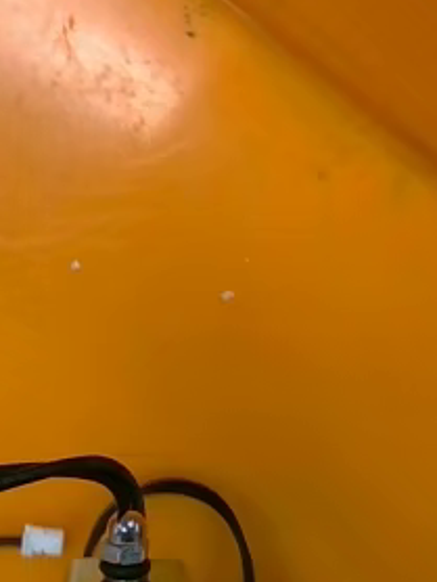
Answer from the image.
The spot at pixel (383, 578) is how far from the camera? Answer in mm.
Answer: 178
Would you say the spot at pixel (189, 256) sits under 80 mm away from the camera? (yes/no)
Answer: No
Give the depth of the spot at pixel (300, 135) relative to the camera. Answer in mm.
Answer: 170
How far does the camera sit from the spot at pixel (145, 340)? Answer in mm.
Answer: 170
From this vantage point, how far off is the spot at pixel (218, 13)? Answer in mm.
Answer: 167
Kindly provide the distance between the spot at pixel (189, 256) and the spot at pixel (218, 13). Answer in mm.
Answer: 49
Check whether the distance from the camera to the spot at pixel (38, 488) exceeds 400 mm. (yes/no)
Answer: No
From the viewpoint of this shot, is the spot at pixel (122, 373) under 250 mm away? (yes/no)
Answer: Yes
